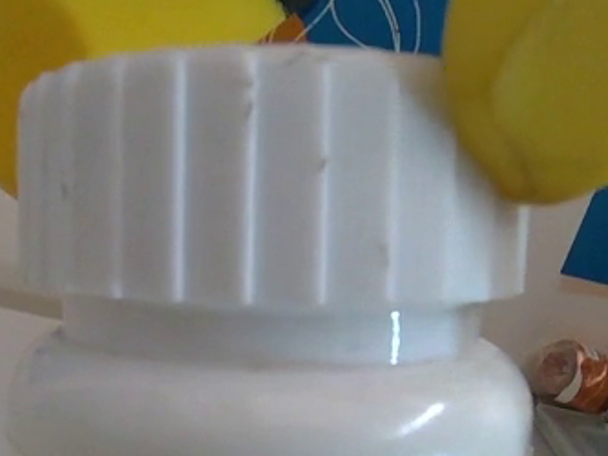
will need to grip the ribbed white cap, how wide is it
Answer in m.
~0.016m
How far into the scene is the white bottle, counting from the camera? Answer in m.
~0.044m
